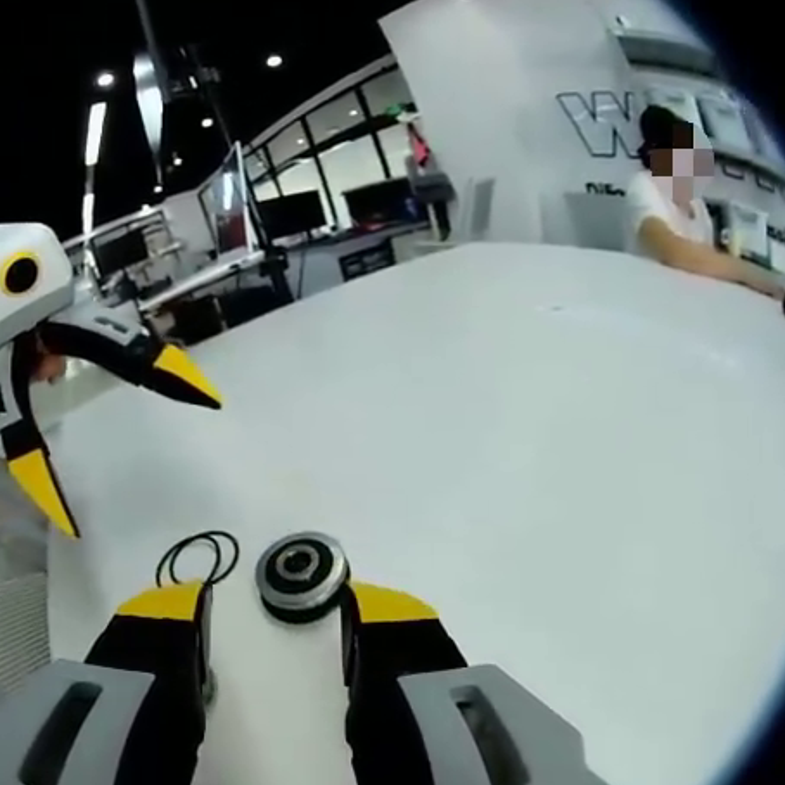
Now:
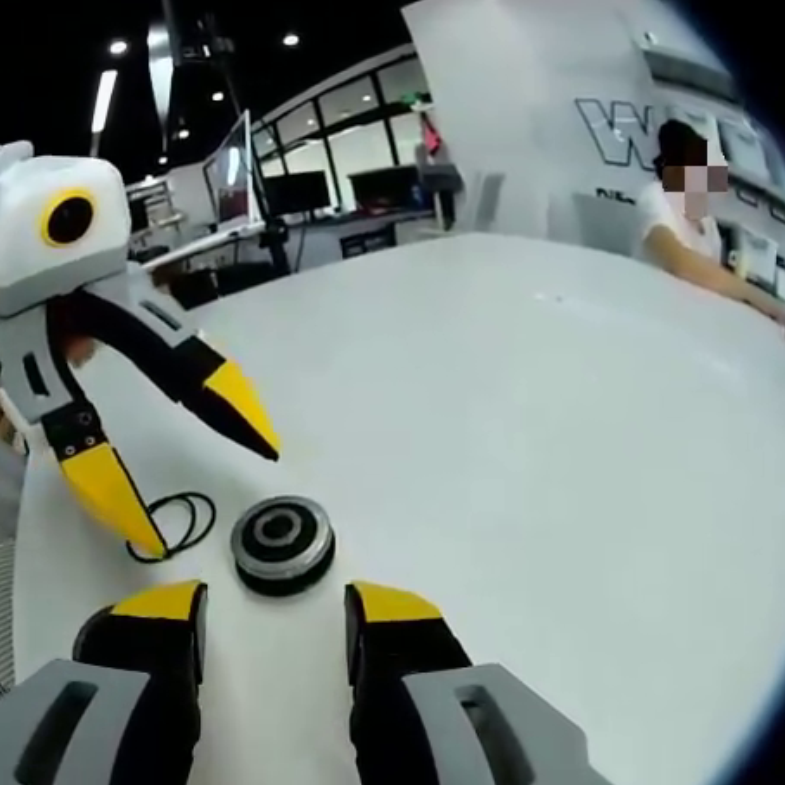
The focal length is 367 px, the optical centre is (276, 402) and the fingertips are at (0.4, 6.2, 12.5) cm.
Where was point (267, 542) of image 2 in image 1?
[288, 576]
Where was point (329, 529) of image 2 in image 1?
[344, 561]
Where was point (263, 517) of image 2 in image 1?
[284, 553]
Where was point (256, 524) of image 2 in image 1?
[278, 560]
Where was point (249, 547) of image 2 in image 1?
[272, 581]
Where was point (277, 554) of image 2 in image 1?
[298, 586]
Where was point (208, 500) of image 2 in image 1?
[230, 538]
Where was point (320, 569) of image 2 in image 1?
[336, 598]
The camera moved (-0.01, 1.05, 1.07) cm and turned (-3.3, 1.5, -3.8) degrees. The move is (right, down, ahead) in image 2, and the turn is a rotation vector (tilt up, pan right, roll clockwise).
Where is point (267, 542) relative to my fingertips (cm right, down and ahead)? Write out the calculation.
In image 1: (288, 576)
Lens distortion: small
Without the rotation = (288, 576) rotated by (3.3, -1.5, 3.8) degrees = (268, 551)
Shift in y = 551 − 542 = 9 px, too small to triangulate
Depth ≈ 13.5 cm
Right of the camera ≈ -0.4 cm
Down from the camera ≈ 5.4 cm
From the fingertips = (right, down, depth) − fingertips = (-0.4, 5.4, 13.5) − (0.4, 6.2, 12.5) = (-0.8, -0.8, 1.0) cm
Between the fingers? maybe
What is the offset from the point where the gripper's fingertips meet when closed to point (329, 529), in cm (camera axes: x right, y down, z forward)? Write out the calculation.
In image 1: (344, 561)
Lens distortion: too large to triangulate
Depth ≈ 13.7 cm
Right of the camera ≈ 2.1 cm
Down from the camera ≈ 5.0 cm
From the fingertips = (right, down, depth) − fingertips = (2.1, 5.0, 13.7) − (0.4, 6.2, 12.5) = (1.7, -1.2, 1.2) cm
Between the fingers? maybe
